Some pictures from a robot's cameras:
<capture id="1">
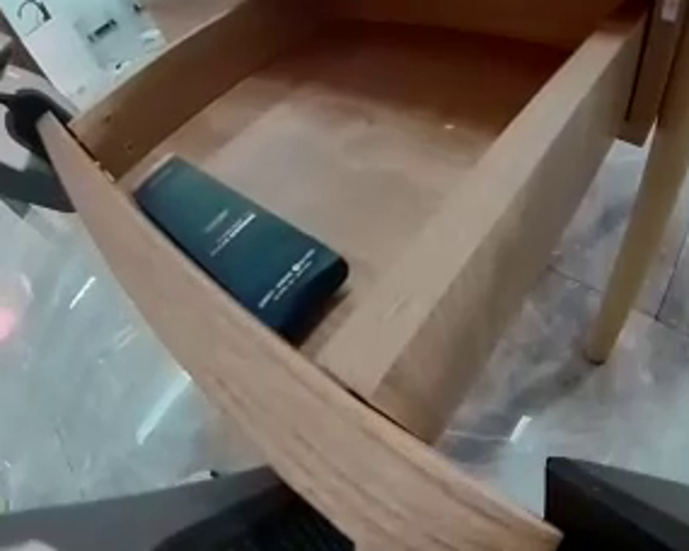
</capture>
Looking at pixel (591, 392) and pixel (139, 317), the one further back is pixel (139, 317).
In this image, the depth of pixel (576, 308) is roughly 17.2 in.
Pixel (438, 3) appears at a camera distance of 9.8 in.
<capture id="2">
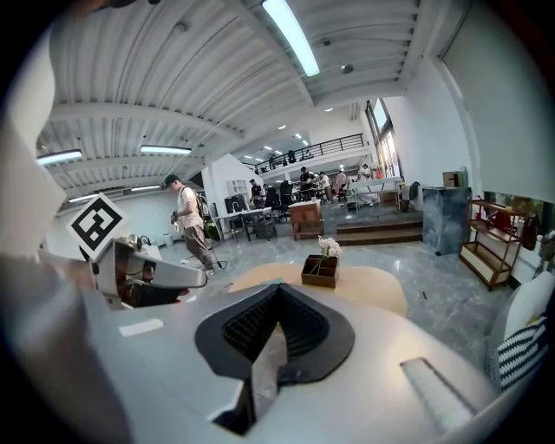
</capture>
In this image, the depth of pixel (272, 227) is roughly 135.3 in.
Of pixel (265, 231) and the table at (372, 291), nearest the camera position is the table at (372, 291).
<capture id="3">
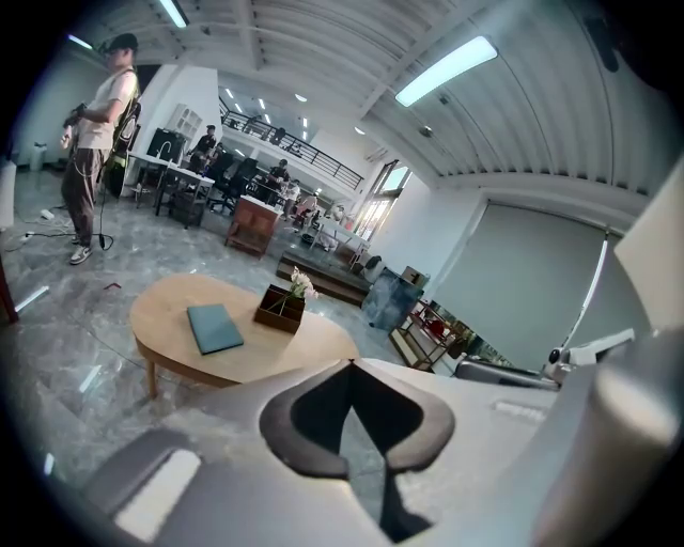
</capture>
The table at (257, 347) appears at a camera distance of 20.4 in.
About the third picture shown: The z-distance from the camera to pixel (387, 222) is 145.2 in.
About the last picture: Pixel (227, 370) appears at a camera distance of 14.9 in.
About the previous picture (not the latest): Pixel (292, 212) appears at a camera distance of 105.9 in.
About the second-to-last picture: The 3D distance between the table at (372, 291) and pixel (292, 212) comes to 88.6 in.
